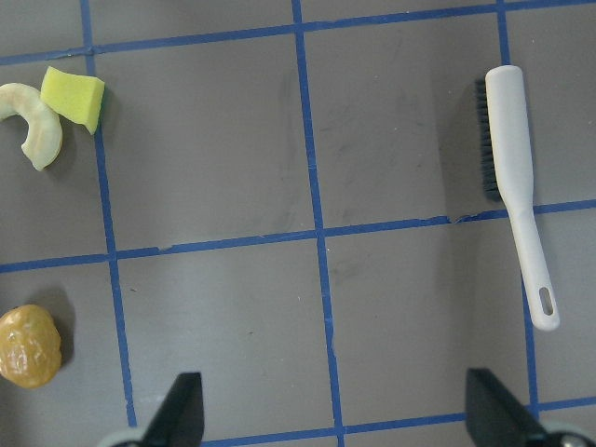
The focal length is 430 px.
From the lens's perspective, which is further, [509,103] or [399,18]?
[399,18]

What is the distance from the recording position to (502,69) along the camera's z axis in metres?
0.45

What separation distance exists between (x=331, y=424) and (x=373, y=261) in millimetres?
202

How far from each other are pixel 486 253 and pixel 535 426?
429 mm

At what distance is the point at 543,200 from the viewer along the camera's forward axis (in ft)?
1.66

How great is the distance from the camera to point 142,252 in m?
0.50

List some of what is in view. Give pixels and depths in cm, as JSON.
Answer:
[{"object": "potato", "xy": [28, 347], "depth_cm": 45.7}]

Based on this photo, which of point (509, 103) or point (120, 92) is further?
point (120, 92)

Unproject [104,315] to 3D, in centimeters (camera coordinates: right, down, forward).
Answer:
(-22.8, 10.6, 50.7)

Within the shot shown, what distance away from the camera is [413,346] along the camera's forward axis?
0.51m

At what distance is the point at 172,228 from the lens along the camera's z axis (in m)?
0.50

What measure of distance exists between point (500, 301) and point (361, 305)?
16.5cm

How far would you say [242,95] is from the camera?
0.50 m

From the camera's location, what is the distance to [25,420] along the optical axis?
0.51m

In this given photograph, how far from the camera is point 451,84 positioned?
498 mm

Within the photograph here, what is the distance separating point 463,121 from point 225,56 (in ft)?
0.93

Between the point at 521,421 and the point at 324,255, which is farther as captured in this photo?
the point at 324,255

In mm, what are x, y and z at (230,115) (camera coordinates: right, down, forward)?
(-79, -125, 497)
